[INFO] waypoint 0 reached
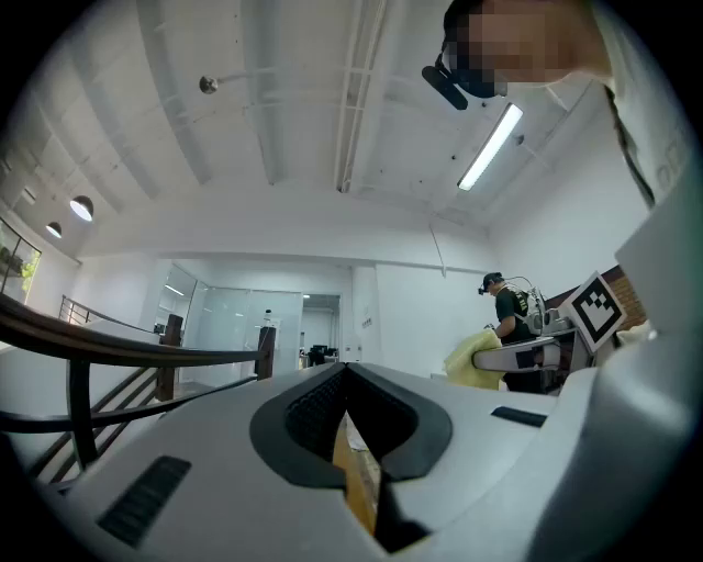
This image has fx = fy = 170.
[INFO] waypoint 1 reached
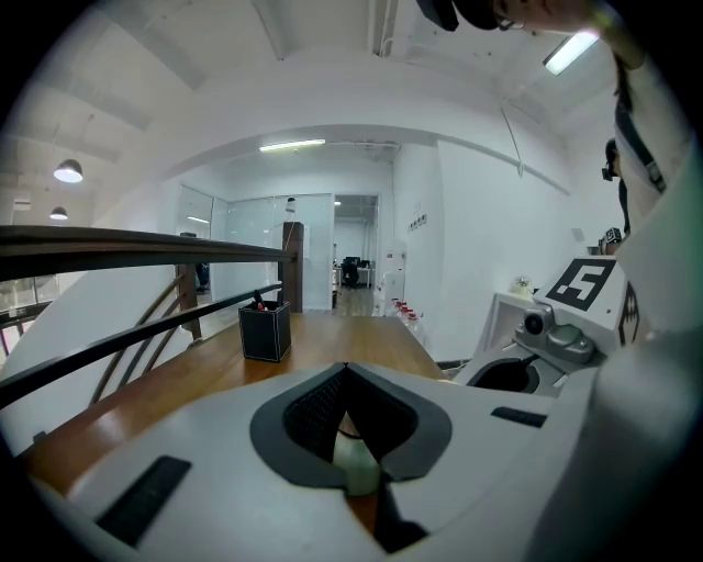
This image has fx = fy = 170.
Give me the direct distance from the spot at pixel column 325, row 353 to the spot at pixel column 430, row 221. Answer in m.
About 1.65 m.
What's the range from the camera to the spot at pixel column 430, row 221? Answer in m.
About 1.54 m.
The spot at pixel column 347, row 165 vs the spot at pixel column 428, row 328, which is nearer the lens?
The spot at pixel column 428, row 328.
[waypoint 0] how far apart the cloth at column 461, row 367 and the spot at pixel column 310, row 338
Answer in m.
About 6.27 m.
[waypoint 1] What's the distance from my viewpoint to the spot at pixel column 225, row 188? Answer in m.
About 2.96 m.
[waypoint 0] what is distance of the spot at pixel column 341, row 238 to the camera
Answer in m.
About 2.26 m.
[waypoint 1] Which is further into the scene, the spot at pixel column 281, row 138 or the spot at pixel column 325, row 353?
The spot at pixel column 281, row 138.
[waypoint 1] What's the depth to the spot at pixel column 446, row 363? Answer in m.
About 1.41 m.
